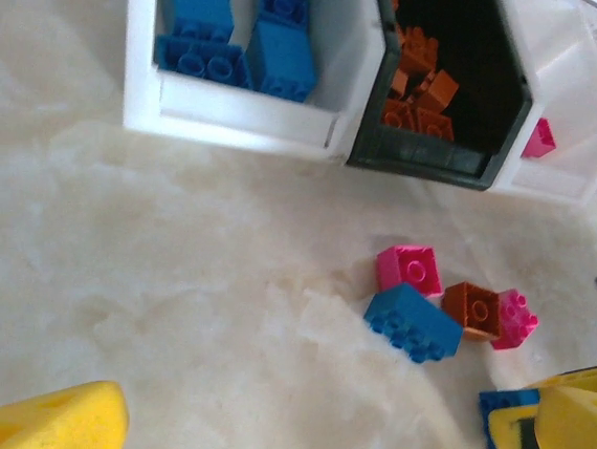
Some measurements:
Shove the blue brick at (x=215, y=62) toward the blue lego at (x=417, y=327): does it go right or left in this picture? right
If the arm jogs its gripper a bit to the left in the camera image, does that move it away from or toward the blue lego at (x=417, y=327)? away from
If the wrist camera rolled 180 degrees about its lens axis, on which side of the pink brick at (x=411, y=264) would the blue brick at (x=215, y=62) appear, left or right? right
Scanning the photo bottom row first and moving up, which gets encountered earlier, the pink brick at (x=411, y=264) or the blue brick at (x=215, y=62)? the pink brick
